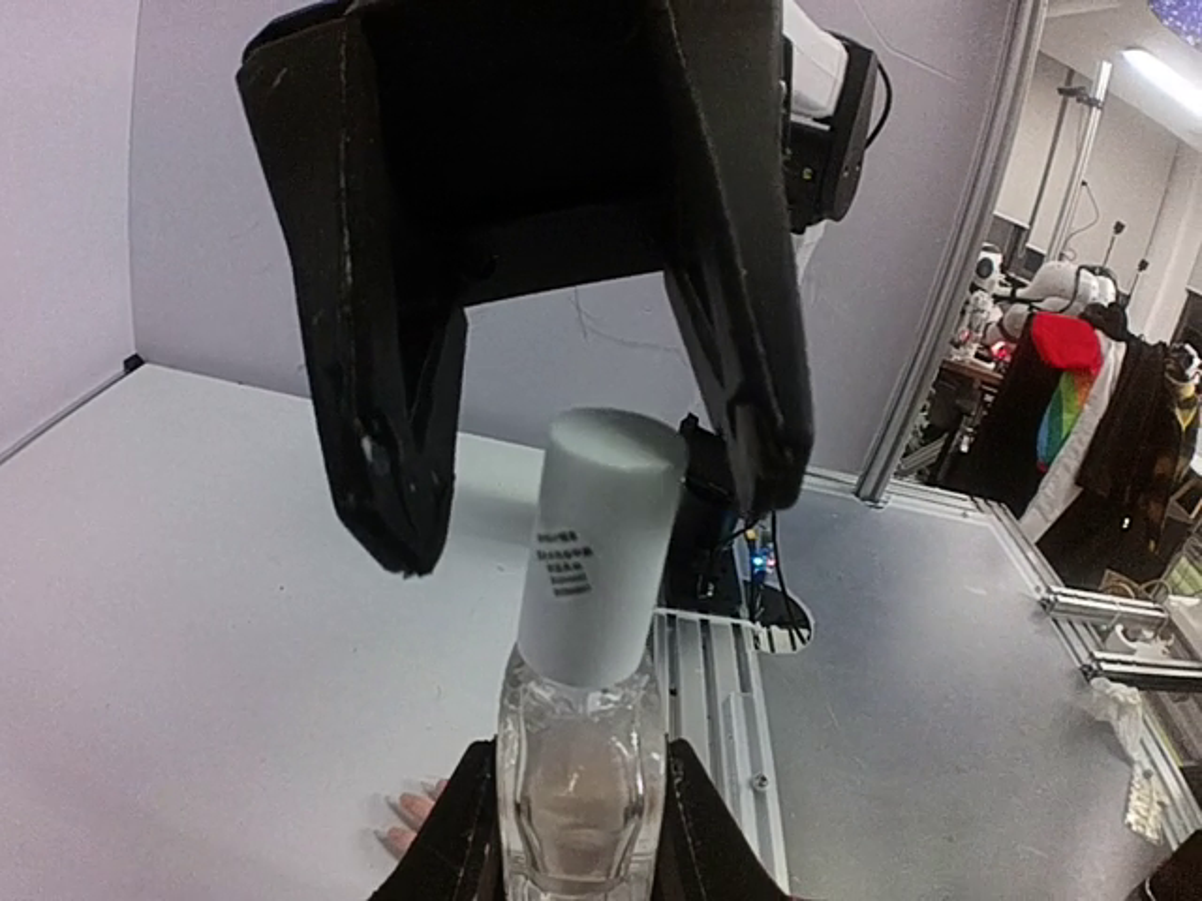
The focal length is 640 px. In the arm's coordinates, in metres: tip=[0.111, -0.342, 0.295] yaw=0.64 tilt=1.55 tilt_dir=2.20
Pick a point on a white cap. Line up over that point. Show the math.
White cap: at (598, 545)
Spot straight below the gripper: (587, 762)
Offset right in the picture: about -0.007 m
Offset up in the picture: about -0.005 m (as if seen from straight overhead; perspective puts the point's pixel above the landing spot)
Picture right, in the arm's axes = (cos(yaw), sin(yaw)) = (cos(0.64), sin(0.64)) = (0.802, 0.597)
Picture up, in the arm's axes = (-sin(yaw), cos(yaw)) = (-0.597, 0.802)
Move = offset right * picture right + offset up * picture up = -0.007 * (0.802, 0.597) + (-0.005) * (-0.597, 0.802) = (-0.003, -0.008) m
Target = tip + move = (0.111, -0.342) + (-0.003, -0.008) = (0.108, -0.350) m
Distance to move = sqrt((-0.003)^2 + (-0.008)^2) = 0.009 m
Lined up before the move (within 0.02 m)? 0.009 < 0.02, so yes
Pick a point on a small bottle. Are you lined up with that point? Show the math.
Small bottle: at (579, 791)
Spot straight below the gripper: (587, 762)
Offset right in the picture: about -0.004 m
Offset up in the picture: about -0.017 m
Picture right, in the arm's axes = (cos(yaw), sin(yaw)) = (cos(0.64), sin(0.64)) = (0.802, 0.597)
Picture up, in the arm's axes = (-sin(yaw), cos(yaw)) = (-0.597, 0.802)
Move = offset right * picture right + offset up * picture up = -0.004 * (0.802, 0.597) + (-0.017) * (-0.597, 0.802) = (0.007, -0.016) m
Target = tip + move = (0.111, -0.342) + (0.007, -0.016) = (0.118, -0.358) m
Distance to move = sqrt(0.007^2 + (-0.016)^2) = 0.017 m
Lined up (within 0.02 m)? 0.017 < 0.02, so yes
